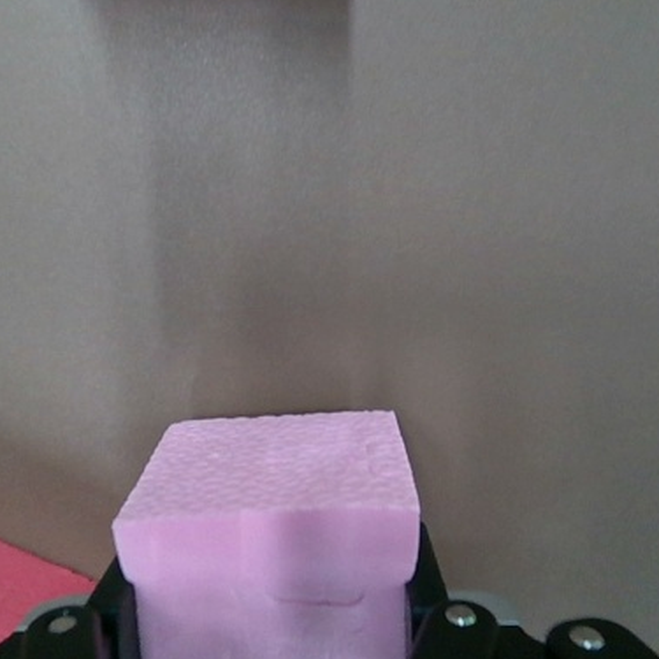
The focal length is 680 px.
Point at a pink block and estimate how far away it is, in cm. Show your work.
Location: (267, 531)
Endpoints: (123, 568), (412, 568)
Size in the image = 412 - 123 = 289 px
Physical size ≈ 5.1 cm
Distance = focal length × physical size / size in the image = 680 × 5.1 / 289 = 12.0 cm
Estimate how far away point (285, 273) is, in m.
0.182
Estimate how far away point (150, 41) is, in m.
0.169
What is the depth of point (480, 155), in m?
0.174
